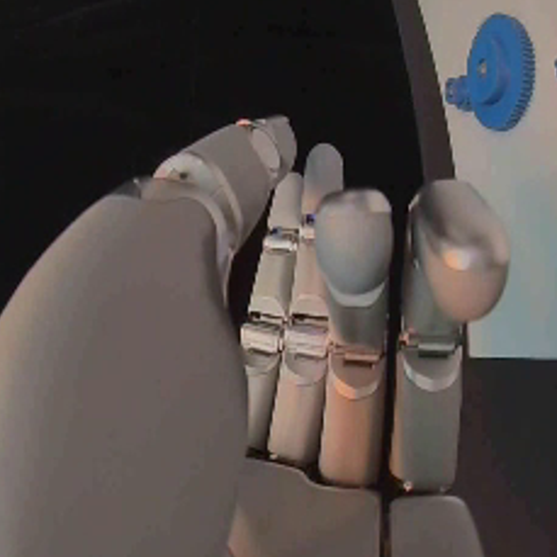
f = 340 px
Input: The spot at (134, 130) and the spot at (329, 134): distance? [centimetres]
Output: Just about 40.5 cm.
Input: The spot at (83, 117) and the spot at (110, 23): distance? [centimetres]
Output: Just about 21.7 cm.
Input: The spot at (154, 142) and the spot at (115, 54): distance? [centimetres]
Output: Just about 22.7 cm.
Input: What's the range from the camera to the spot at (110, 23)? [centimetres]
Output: Close to 64.2 cm.
